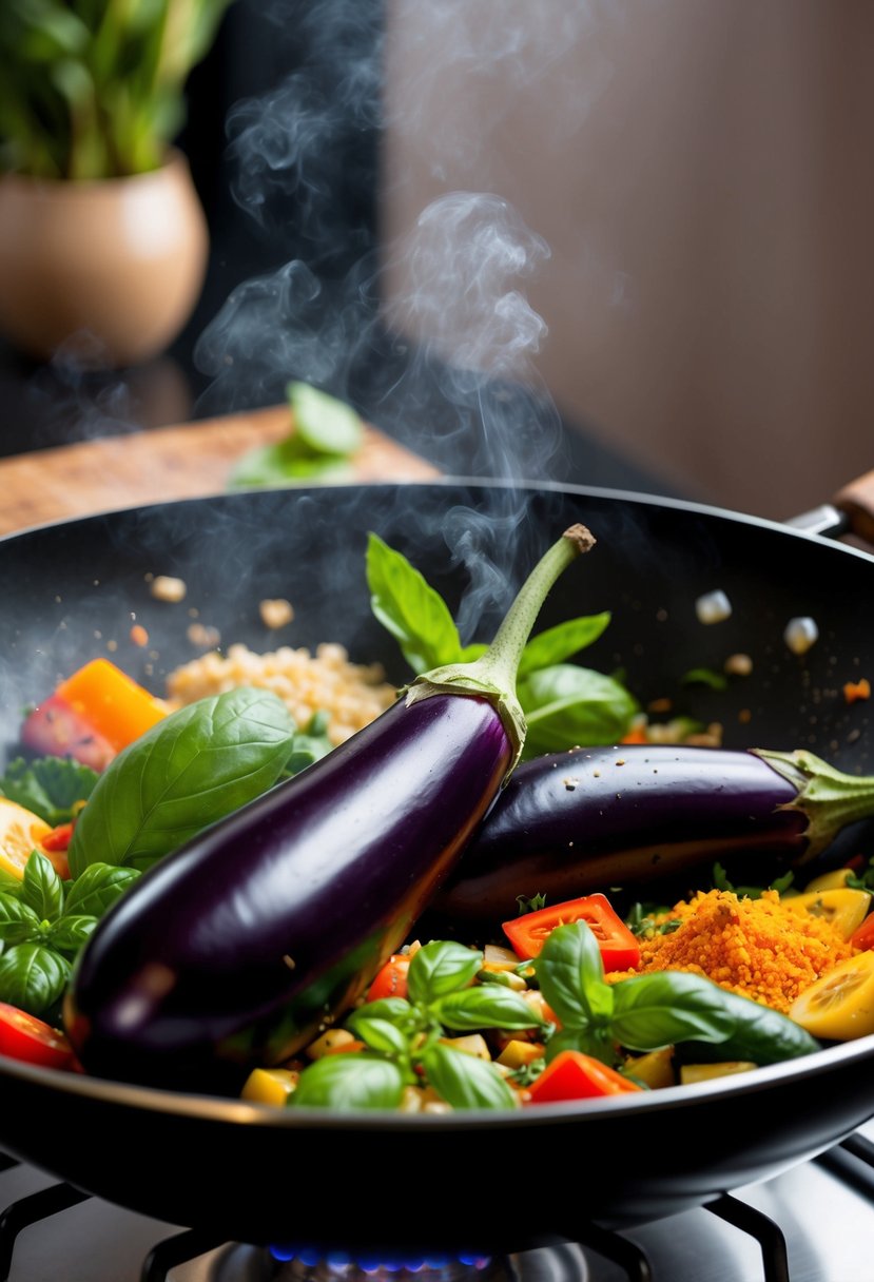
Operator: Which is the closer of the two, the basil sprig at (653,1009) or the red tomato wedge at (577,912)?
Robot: the basil sprig
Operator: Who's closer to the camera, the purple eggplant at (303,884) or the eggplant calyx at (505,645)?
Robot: the purple eggplant
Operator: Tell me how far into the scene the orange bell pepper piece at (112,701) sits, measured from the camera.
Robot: around 72.6 cm
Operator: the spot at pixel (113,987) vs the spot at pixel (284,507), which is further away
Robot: the spot at pixel (284,507)
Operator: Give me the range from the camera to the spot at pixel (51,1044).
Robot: around 56.3 cm
